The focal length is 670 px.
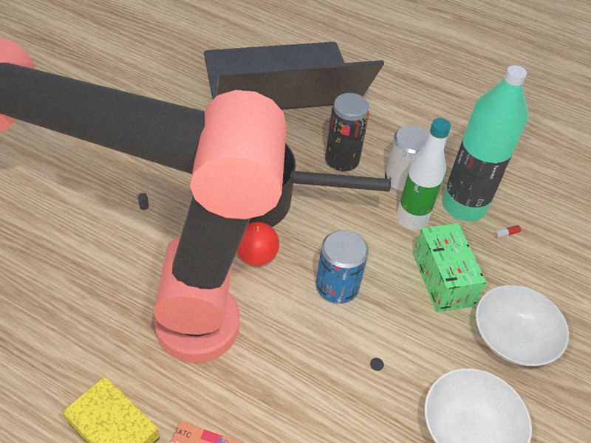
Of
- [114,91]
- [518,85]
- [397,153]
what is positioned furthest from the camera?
[397,153]

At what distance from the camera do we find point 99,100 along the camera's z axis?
2.781ft

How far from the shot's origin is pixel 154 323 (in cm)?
103.3

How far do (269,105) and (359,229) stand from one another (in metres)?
0.497

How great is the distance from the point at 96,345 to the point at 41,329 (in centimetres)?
9.3

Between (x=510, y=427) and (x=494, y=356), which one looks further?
(x=494, y=356)

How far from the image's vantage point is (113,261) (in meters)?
1.139

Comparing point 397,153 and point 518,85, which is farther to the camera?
point 397,153

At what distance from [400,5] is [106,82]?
0.758m

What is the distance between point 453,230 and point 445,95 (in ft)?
1.497

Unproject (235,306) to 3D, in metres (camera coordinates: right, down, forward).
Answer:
(-0.095, 0.134, 1.057)

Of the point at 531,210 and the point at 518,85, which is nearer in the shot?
the point at 518,85

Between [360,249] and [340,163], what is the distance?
28.4 cm

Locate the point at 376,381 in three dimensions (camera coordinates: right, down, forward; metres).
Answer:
(0.124, 0.245, 1.029)

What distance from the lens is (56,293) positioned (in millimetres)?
1091

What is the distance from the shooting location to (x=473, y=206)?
1217 mm

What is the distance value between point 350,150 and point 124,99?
529 mm

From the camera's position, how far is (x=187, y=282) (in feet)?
2.994

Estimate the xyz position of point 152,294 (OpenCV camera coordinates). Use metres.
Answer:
(-0.234, 0.120, 1.102)

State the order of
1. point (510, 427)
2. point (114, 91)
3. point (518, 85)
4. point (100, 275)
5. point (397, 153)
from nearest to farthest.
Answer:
point (114, 91) < point (510, 427) < point (518, 85) < point (100, 275) < point (397, 153)

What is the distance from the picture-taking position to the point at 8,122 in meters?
1.005

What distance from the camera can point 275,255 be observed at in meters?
1.129

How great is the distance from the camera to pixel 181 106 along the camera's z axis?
0.809m
